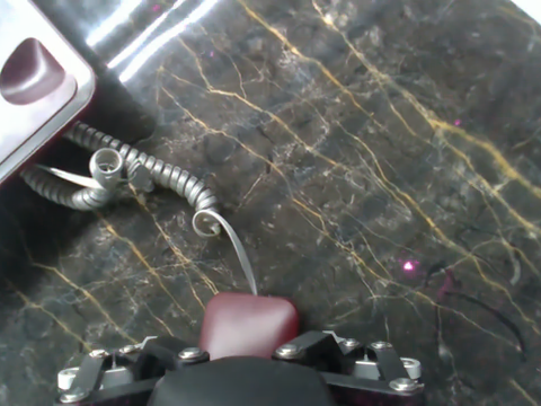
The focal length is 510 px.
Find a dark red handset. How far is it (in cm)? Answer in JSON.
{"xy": [249, 321], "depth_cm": 24.5}
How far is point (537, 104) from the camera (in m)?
0.253
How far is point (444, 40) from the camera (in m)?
0.267
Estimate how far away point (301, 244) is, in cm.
26.8
